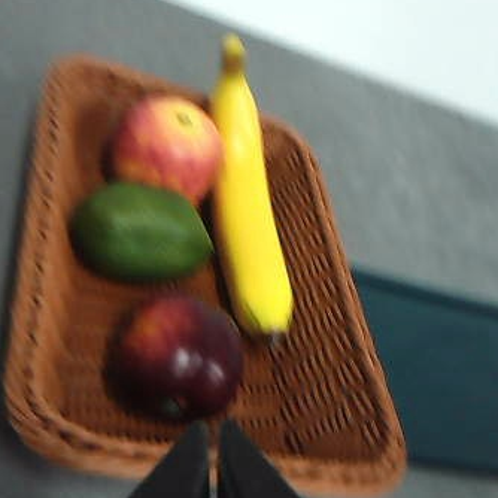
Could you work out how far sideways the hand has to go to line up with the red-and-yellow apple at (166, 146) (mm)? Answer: 29 mm left, approximately.
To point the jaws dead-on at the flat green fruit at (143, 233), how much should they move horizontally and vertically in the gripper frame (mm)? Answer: It's 39 mm left and 35 mm down in the gripper's frame.
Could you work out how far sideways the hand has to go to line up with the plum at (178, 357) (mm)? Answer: 18 mm left, approximately.
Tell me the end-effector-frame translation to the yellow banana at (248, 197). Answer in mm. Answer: The fingertips will meet the yellow banana at (248, 197) after a gripper-frame move of 21 mm right, 31 mm down and 315 mm forward.
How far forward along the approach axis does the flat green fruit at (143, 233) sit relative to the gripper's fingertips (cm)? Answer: Approx. 24.7 cm.
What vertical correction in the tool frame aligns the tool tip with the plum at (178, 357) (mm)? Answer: For the arm to point straight at the plum at (178, 357), its up/down shift in the gripper's own frame is 74 mm down.
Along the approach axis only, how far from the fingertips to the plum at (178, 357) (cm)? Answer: 17.8 cm ahead.
